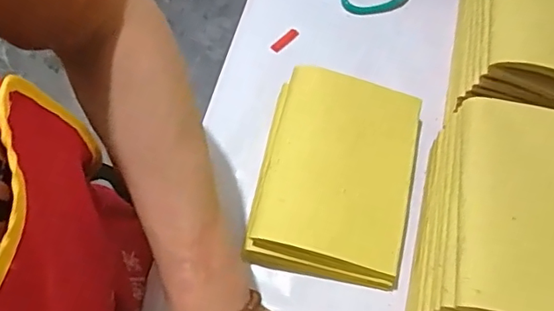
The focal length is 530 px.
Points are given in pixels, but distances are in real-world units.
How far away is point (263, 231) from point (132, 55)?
15.9 centimetres

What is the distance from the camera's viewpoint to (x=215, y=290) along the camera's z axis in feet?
1.022

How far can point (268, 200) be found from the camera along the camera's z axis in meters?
0.405

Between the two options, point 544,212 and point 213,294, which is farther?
point 544,212

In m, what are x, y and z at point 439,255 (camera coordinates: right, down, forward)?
(0.111, 0.068, 0.362)

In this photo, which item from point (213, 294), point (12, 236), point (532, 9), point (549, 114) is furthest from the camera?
point (532, 9)

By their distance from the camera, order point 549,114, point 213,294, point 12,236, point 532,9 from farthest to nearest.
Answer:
point 532,9
point 549,114
point 213,294
point 12,236

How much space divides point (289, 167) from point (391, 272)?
11.3 cm

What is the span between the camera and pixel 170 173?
318mm

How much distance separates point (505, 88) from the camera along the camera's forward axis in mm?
412

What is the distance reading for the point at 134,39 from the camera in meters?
0.316

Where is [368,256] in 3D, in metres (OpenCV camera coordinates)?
(0.068, 0.076, 0.395)

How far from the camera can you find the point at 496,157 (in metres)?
0.418

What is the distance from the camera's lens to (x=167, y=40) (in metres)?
0.325

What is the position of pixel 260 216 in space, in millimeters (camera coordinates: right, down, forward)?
(-13, 46, 399)

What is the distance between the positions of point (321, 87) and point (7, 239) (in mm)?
306

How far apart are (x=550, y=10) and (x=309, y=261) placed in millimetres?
332

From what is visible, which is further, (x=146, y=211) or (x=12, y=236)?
(x=146, y=211)

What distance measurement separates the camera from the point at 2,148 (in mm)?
189

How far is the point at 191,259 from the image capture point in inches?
12.27

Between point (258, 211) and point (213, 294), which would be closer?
point (213, 294)

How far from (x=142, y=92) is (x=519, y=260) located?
0.327 metres

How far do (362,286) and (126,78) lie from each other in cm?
24.4
